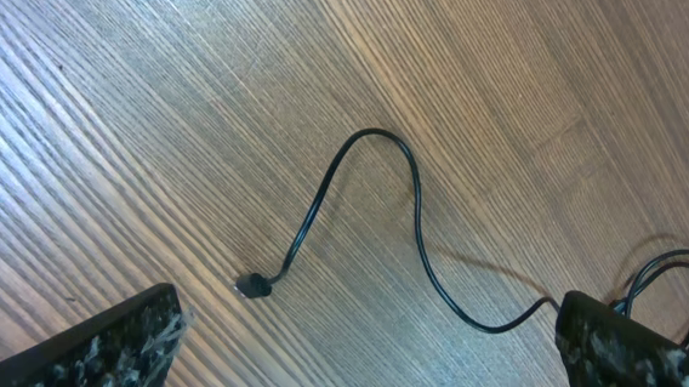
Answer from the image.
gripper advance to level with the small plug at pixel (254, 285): 101 millimeters
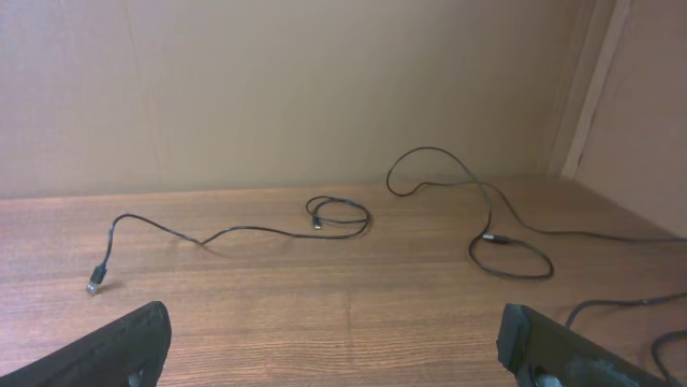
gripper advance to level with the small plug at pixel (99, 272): 236 millimeters
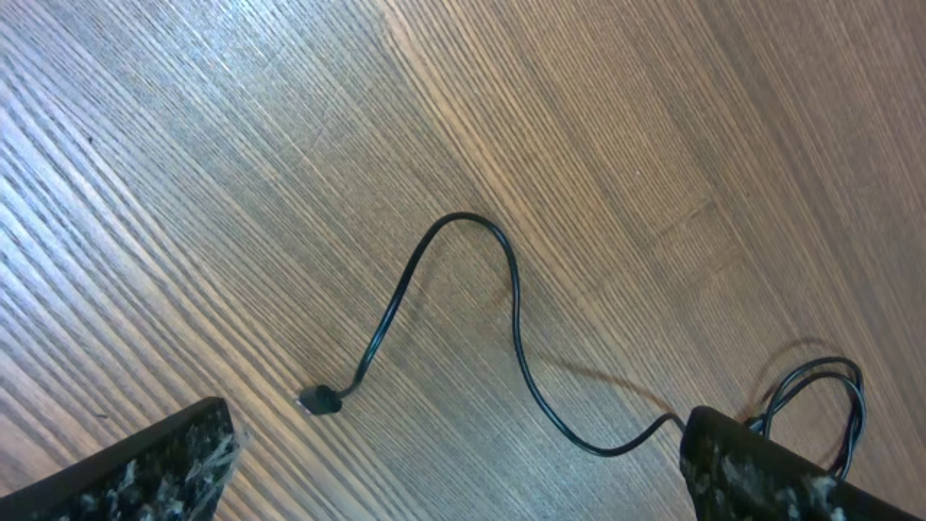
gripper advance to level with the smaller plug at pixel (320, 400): 101 millimeters
